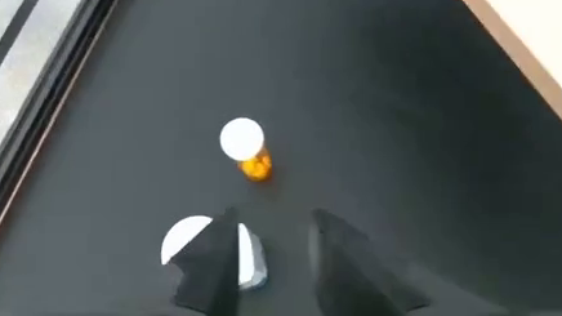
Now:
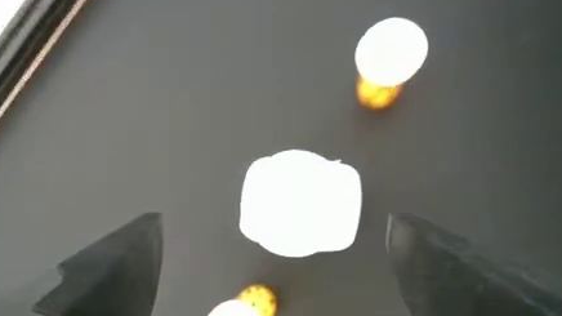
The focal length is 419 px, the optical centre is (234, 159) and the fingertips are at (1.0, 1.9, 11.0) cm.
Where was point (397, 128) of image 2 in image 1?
[276, 193]
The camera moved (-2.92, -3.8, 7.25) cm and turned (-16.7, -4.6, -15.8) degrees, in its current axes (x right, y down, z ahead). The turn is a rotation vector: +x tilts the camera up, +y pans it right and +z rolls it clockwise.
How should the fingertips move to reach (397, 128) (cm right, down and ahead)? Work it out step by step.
Same point in image 1: (276, 193)
Lens distortion: small
With the camera's turn undone = (276, 193) rotated by (16.7, 4.6, 15.8) degrees = (317, 86)
Disparity in x = 317 - 397 = -80 px
Pixels from centre = 317 - 234 = 83 px
Depth = (focal length * move right - pixels from centre * move ahead) / disparity = (419 * (-2.92) - 83 * 7.25) / (-80) = (-1223.48 - 601.75) / (-80) = -1825.23 / (-80) = 22.8 cm
Right of the camera = (x - centre x) * depth / focal length = (397 - 234) * 22.8 / 419 = 8.9 cm
Down from the camera = (y - centre y) * depth / focal length = (128 - 159) * 22.8 / 419 = -1.7 cm
From the fingertips = (right, down, depth) - fingertips = (8.9, -1.7, 22.8) - (1.0, 1.9, 11.0) = (7.9, -3.6, 11.8) cm
If I closed now, would that point be between the fingertips? no
